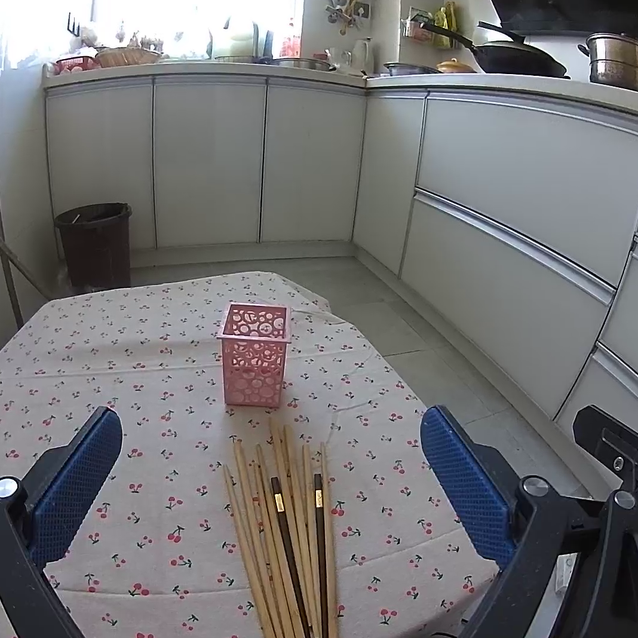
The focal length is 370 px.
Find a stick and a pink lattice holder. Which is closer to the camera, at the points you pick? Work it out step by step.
Stick: pixel (255, 582), depth ~ 23.8 cm
Pink lattice holder: pixel (255, 375), depth ~ 40.7 cm
Compare the depths: 23.8 < 40.7
Closer to the camera: stick
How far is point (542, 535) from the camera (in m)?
0.047
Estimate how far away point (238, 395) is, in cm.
42.2
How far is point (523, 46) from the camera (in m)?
0.698
